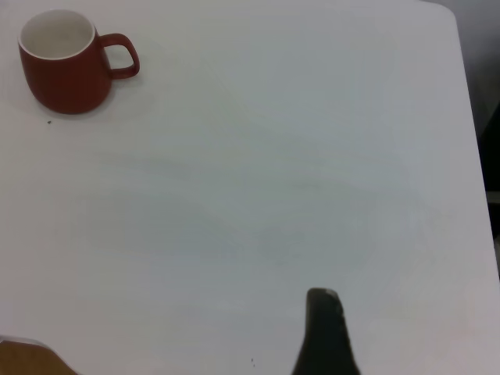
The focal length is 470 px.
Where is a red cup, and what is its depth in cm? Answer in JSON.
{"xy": [67, 66], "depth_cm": 50.0}
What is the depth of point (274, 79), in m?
0.622
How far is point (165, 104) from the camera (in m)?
0.588
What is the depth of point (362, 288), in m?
0.486
